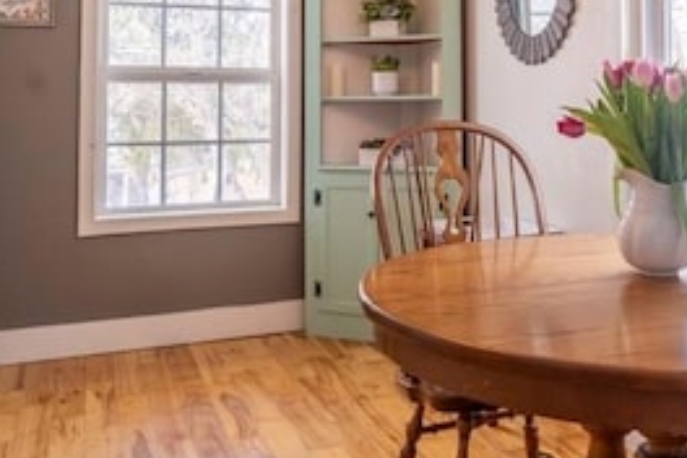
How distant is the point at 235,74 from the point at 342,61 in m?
0.53

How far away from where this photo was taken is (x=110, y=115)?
3.76 m

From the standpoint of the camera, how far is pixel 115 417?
10.00 feet

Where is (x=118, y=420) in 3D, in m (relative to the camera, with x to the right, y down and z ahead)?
(-0.78, 0.66, 3.02)

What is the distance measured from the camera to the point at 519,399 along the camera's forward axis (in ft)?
3.41

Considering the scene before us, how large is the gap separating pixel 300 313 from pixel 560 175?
167cm

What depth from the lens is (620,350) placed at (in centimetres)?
103

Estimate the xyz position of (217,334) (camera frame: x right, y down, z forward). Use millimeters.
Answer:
(-587, 489, 3964)

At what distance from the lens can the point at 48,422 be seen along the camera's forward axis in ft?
9.92

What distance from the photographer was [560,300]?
1.31 metres

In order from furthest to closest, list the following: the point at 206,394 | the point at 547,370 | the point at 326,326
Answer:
the point at 326,326 → the point at 206,394 → the point at 547,370

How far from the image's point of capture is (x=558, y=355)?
1017mm

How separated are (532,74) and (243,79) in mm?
1515

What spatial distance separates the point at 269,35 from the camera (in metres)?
3.93

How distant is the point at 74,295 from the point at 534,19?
2.39 m

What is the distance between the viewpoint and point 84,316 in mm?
3794

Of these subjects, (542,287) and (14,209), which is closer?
(542,287)

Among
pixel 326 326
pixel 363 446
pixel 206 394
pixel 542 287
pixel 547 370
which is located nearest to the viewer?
pixel 547 370

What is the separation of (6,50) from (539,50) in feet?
7.65

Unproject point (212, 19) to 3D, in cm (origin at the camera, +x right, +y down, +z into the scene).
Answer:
(-64, -104, 386)

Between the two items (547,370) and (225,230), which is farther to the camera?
(225,230)

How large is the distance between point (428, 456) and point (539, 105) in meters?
1.40

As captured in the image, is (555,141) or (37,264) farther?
(37,264)
